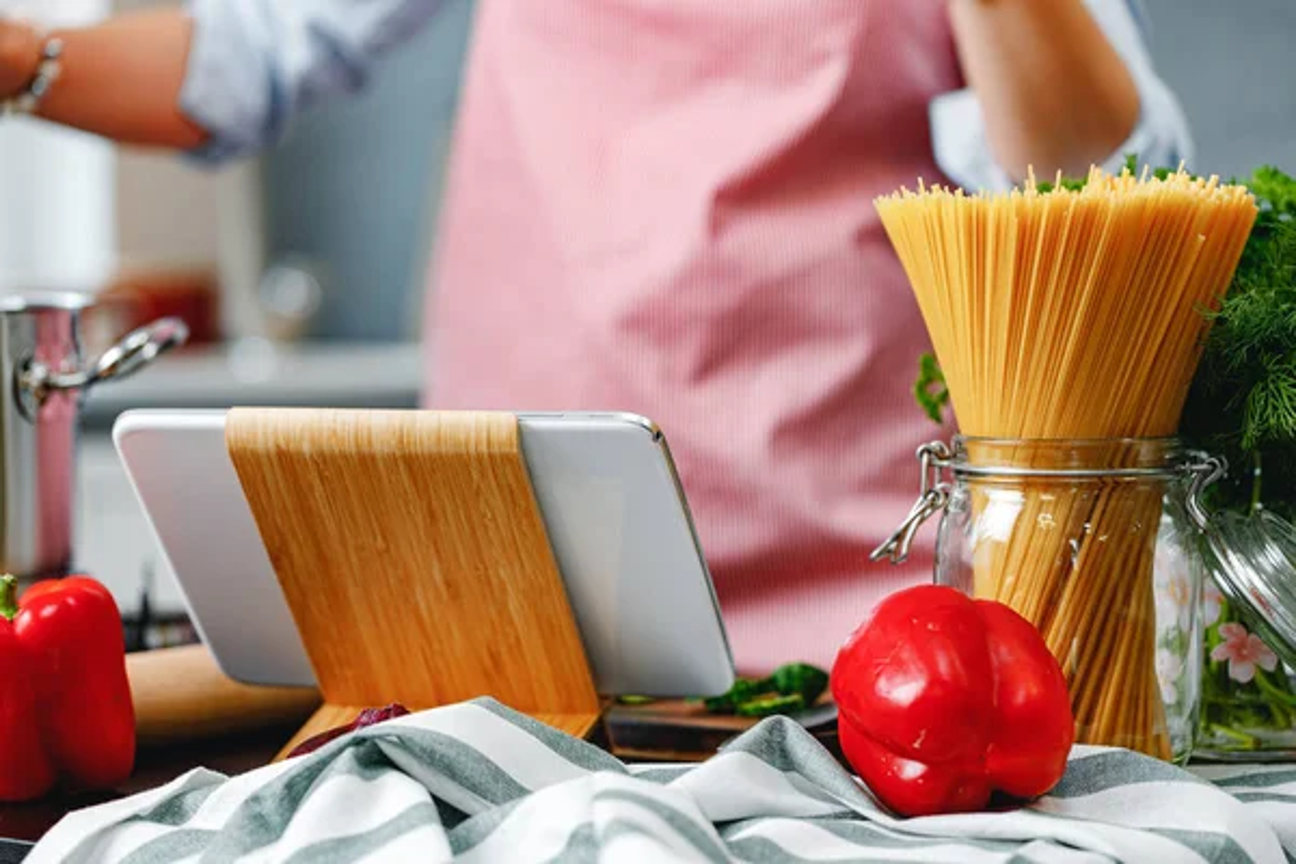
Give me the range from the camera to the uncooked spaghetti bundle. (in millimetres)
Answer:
968mm.
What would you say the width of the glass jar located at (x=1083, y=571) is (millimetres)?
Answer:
Looks like 95mm.
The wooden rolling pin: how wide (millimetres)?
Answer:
Something like 41mm.
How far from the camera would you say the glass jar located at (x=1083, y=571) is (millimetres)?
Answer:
That's 973mm.
